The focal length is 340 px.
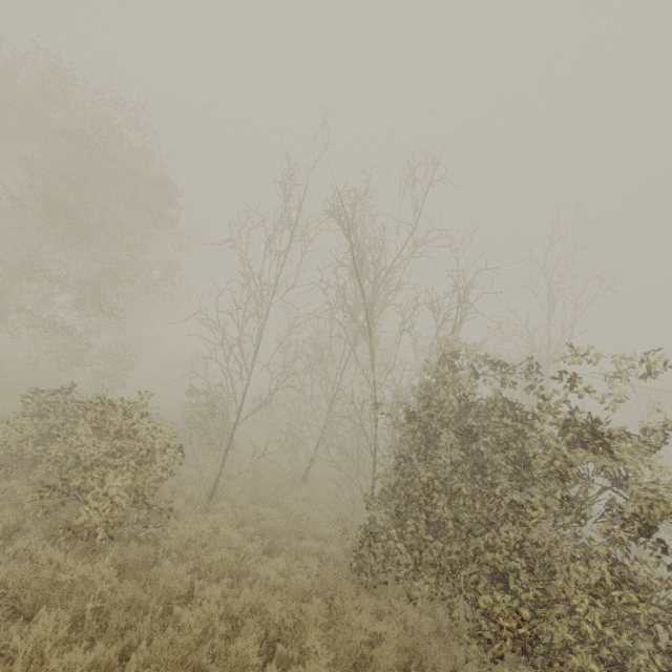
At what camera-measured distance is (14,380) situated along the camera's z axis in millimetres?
13977

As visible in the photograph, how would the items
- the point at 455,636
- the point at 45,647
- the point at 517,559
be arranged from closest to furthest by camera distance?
the point at 45,647, the point at 517,559, the point at 455,636

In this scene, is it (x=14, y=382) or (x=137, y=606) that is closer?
(x=137, y=606)

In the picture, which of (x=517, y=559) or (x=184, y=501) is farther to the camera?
(x=184, y=501)

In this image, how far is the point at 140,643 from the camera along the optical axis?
483 centimetres

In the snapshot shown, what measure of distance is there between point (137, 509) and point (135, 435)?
5.50ft

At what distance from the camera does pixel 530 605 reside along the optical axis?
204 inches

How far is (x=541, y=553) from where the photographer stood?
610cm

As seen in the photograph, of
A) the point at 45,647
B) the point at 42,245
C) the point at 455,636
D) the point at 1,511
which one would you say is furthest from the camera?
the point at 42,245

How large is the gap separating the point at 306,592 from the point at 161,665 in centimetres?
338

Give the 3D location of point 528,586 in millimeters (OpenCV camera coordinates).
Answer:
(3172, 4123, 5531)

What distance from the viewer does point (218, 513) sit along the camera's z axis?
8695 millimetres

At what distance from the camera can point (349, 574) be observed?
838 centimetres

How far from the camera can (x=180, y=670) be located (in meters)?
4.41

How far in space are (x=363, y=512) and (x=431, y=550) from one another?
7.17 metres

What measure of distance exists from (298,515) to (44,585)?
23.6 ft

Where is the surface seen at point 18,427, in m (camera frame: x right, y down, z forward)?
(-6.89, 1.99, 7.29)

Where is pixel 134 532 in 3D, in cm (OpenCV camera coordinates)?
(-422, 413, 705)

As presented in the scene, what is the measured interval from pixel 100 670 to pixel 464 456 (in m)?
6.76

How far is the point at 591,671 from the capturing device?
184 inches

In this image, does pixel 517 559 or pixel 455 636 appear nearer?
pixel 517 559

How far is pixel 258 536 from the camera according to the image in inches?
344

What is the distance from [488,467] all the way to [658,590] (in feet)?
9.56
